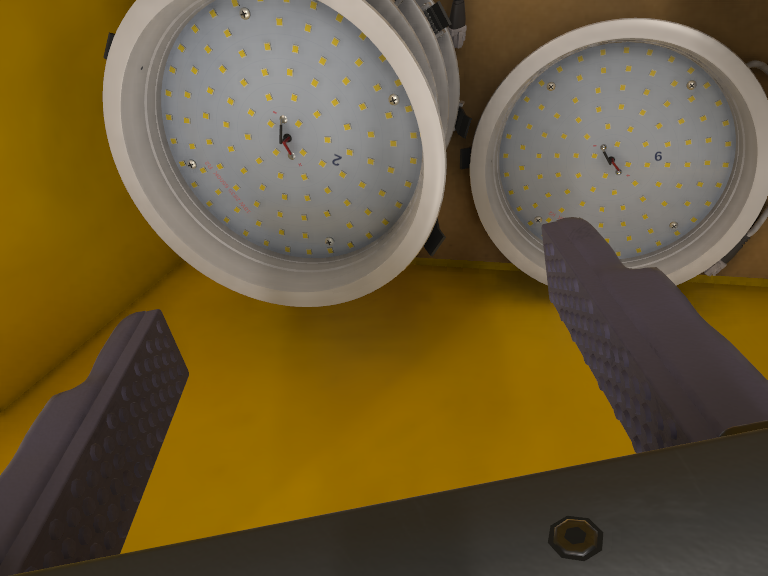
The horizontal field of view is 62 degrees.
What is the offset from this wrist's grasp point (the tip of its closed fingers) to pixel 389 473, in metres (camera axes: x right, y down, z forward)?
(0.009, 0.085, 0.149)

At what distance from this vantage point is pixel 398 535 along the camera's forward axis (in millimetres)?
61

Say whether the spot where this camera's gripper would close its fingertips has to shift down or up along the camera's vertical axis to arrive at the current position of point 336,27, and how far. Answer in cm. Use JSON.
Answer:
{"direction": "up", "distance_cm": 12.0}

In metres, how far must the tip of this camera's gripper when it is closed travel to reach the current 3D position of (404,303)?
0.290

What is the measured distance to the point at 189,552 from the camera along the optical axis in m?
0.065

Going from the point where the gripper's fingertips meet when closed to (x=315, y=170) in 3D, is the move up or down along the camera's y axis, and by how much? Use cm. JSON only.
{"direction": "up", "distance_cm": 6.4}

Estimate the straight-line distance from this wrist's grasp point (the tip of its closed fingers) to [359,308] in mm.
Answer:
287

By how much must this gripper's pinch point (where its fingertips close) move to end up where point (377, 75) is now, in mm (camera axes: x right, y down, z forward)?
(4, -101, 139)

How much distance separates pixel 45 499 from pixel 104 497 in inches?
0.49

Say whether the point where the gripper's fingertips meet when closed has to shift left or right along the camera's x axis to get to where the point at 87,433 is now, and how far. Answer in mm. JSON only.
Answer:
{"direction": "left", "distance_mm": 45}

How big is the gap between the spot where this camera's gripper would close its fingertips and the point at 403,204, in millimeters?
178

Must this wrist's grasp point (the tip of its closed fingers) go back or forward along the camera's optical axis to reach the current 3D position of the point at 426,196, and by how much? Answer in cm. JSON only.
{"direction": "forward", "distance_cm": 13.6}

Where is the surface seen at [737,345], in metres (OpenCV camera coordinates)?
(0.208, 0.034, 0.374)

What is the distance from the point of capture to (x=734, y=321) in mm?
396

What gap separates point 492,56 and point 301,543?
0.390 meters

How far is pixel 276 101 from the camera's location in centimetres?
31.1

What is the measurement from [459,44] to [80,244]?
10.79 inches

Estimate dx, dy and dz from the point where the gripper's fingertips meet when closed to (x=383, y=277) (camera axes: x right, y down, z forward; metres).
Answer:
(0.006, -0.009, 0.165)

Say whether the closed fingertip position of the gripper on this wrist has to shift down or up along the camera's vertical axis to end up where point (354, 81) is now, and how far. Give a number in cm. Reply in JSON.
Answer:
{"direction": "up", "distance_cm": 9.9}

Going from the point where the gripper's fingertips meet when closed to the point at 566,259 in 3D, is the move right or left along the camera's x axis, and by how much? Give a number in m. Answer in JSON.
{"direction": "right", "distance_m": 0.043}
